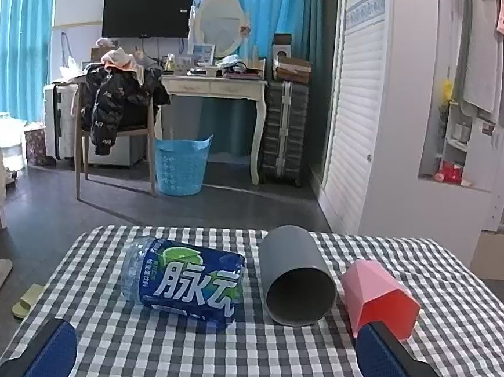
Question: The bottle near x=175, y=277 — how wide is it in reality?
a) 6.7 centimetres
b) 57.3 centimetres
c) 13.7 centimetres
d) 28.0 centimetres
Answer: a

Question: How long is the bottle near x=175, y=277 at its longest point?
a) 11.0 centimetres
b) 6.5 centimetres
c) 3.9 centimetres
d) 2.3 centimetres
Answer: a

Question: Is it the pink cup near x=374, y=296 or the smooth grey plastic cup near x=297, y=282 that's farther from the camera?
a) the smooth grey plastic cup
b) the pink cup
Answer: a

